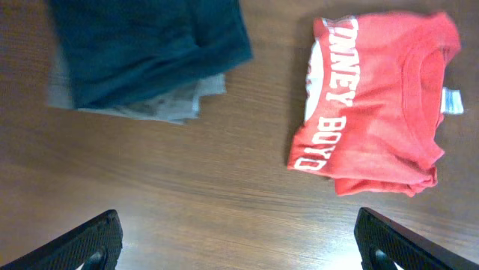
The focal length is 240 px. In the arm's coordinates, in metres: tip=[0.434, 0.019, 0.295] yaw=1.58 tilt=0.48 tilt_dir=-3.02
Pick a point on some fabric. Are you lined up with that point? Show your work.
Fabric: pixel (364, 145)
Where the gripper would land: (250, 160)
Gap right in the image ≈ 0.161 m
Gap up in the image ≈ 0.027 m
Image right, in the arm's axes = (cos(yaw), sin(yaw)) = (cos(1.58), sin(1.58)) = (-0.009, 1.000)
Image up, in the arm's axes = (-sin(yaw), cos(yaw)) = (-1.000, -0.009)
Move = gap right · image right + gap up · image up = 0.161 · (-0.009, 1.000) + 0.027 · (-1.000, -0.009) = (-0.028, 0.161) m
New position = tip + move = (0.434, 0.019) + (-0.028, 0.161) = (0.406, 0.180) m
Distance to move = √((-0.028)² + 0.161²) = 0.163 m
Lined up (within 0.02 m)? 0.163 ≥ 0.02, so no
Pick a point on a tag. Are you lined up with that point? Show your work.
Tag: pixel (451, 101)
Where the gripper would land: (250, 160)
Gap right in the image ≈ 0.294 m
Gap up in the image ≈ 0.090 m
Image right, in the arm's axes = (cos(yaw), sin(yaw)) = (cos(1.58), sin(1.58)) = (-0.009, 1.000)
Image up, in the arm's axes = (-sin(yaw), cos(yaw)) = (-1.000, -0.009)
Move = gap right · image right + gap up · image up = 0.294 · (-0.009, 1.000) + 0.090 · (-1.000, -0.009) = (-0.093, 0.293) m
New position = tip + move = (0.434, 0.019) + (-0.093, 0.293) = (0.341, 0.312) m
Distance to move = √((-0.093)² + 0.293²) = 0.307 m
Lined up (within 0.02 m)? 0.307 ≥ 0.02, so no
